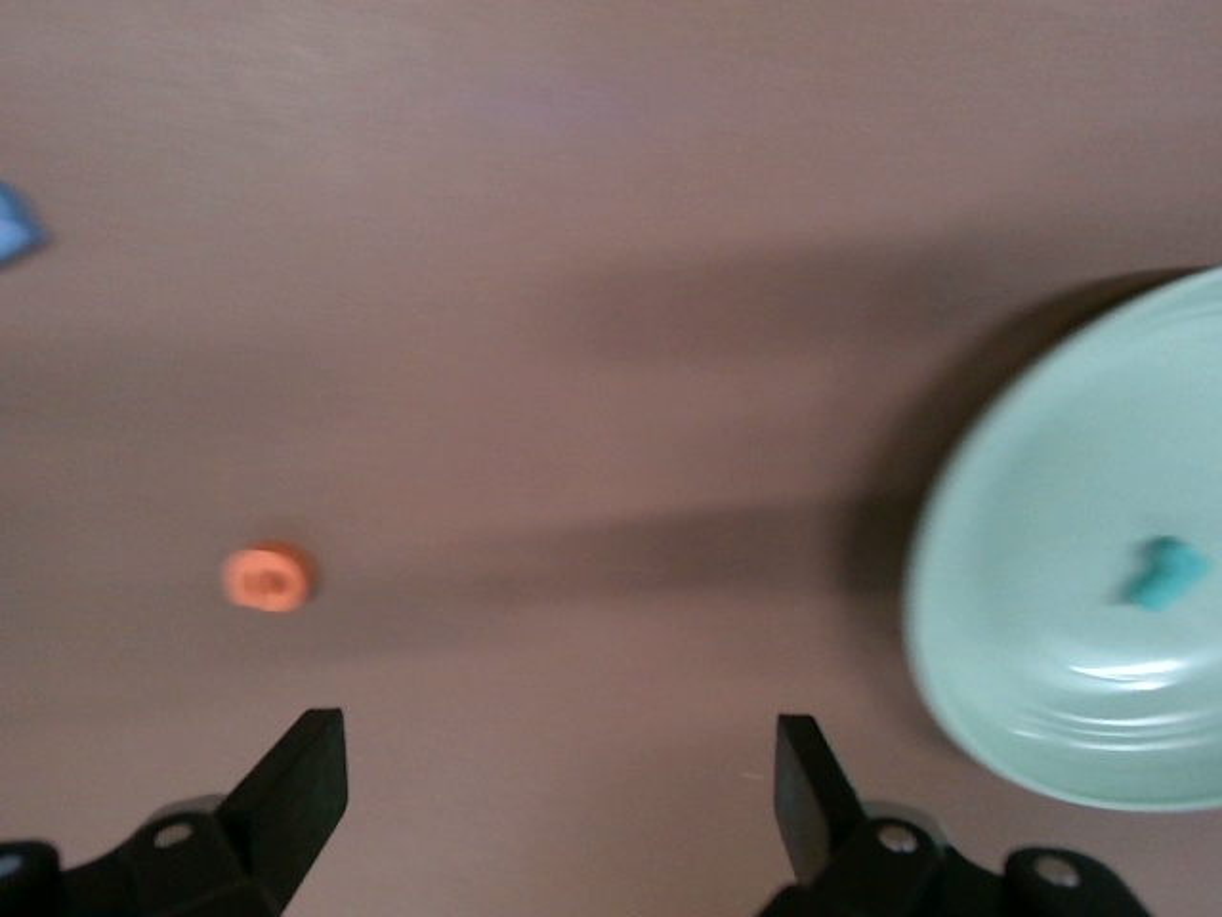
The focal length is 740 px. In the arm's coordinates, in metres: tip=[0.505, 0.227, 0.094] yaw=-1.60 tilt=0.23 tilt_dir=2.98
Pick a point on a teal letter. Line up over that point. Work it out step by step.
Teal letter: pixel (1159, 574)
Going straight down, the gripper lands at: (590, 534)
Gap right in the picture ~ 0.197 m
Gap up in the picture ~ -0.013 m
Picture right, in the arm's axes = (cos(yaw), sin(yaw)) = (cos(-1.60), sin(-1.60)) = (-0.029, -1.000)
Picture up, in the arm's axes = (-sin(yaw), cos(yaw)) = (1.000, -0.029)
Move = gap right * picture right + gap up * picture up = 0.197 * (-0.029, -1.000) + (-0.013) * (1.000, -0.029) = (-0.019, -0.197) m
New position = tip + move = (0.505, 0.227) + (-0.019, -0.197) = (0.486, 0.030) m
Length of the move = sqrt((-0.019)**2 + (-0.197)**2) = 0.198 m
Lined up to begin with (within 0.02 m)? 0.198 >= 0.02, so no
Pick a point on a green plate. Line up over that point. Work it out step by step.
Green plate: pixel (1041, 633)
Going straight down, the gripper lands at: (590, 534)
Gap right in the picture ~ 0.162 m
Gap up in the picture ~ -0.037 m
Picture right, in the arm's axes = (cos(yaw), sin(yaw)) = (cos(-1.60), sin(-1.60)) = (-0.029, -1.000)
Picture up, in the arm's axes = (-sin(yaw), cos(yaw)) = (1.000, -0.029)
Move = gap right * picture right + gap up * picture up = 0.162 * (-0.029, -1.000) + (-0.037) * (1.000, -0.029) = (-0.042, -0.161) m
New position = tip + move = (0.505, 0.227) + (-0.042, -0.161) = (0.463, 0.066) m
Length of the move = sqrt((-0.042)**2 + (-0.161)**2) = 0.166 m
Lined up to begin with (within 0.02 m)? 0.166 >= 0.02, so no
